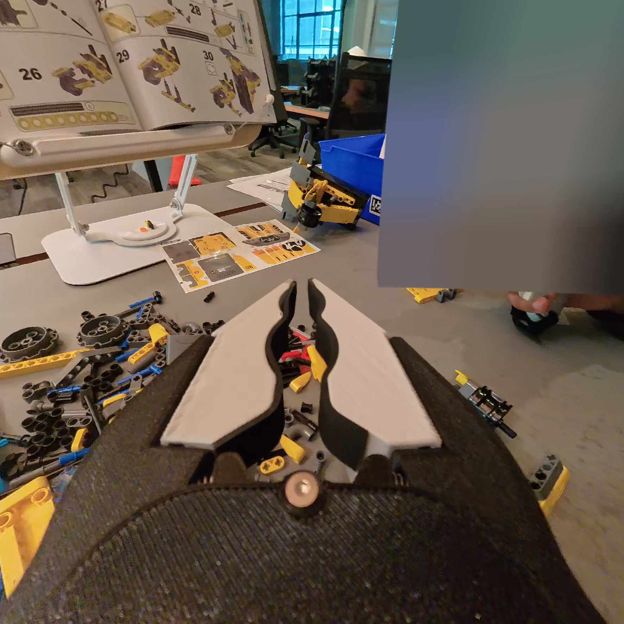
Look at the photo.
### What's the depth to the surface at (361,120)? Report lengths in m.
Somewhere near 1.904m.

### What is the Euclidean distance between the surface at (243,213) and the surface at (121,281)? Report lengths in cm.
Close to 23.8cm.

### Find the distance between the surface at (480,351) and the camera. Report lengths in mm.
I'd say 274mm.

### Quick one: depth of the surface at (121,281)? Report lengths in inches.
Around 12.8in.

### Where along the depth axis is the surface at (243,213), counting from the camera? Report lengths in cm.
49.2cm, roughly.

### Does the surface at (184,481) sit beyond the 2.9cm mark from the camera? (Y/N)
Y

